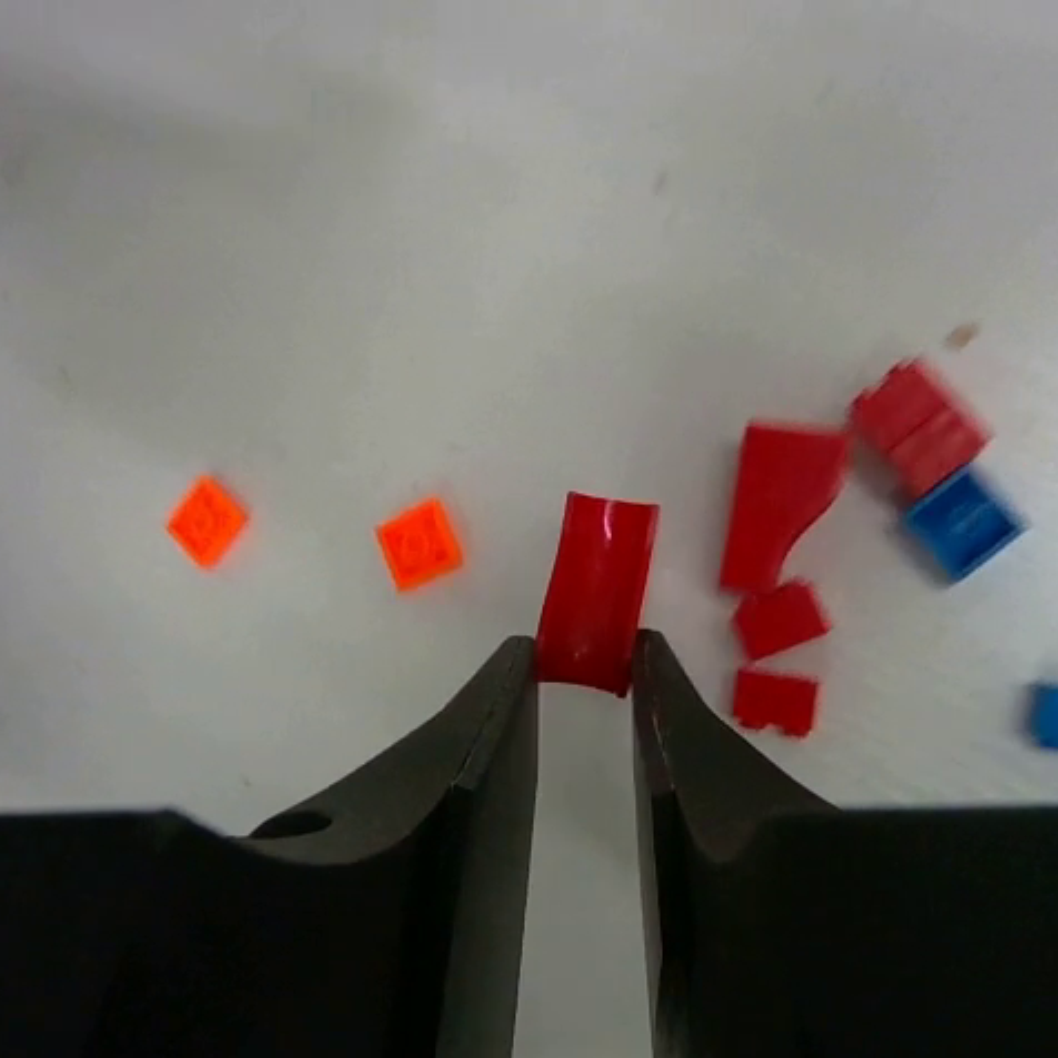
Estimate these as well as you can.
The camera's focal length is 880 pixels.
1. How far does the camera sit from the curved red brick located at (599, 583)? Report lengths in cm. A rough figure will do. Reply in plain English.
The curved red brick located at (599, 583) sits 15 cm from the camera.
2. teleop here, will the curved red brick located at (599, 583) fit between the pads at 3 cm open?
yes
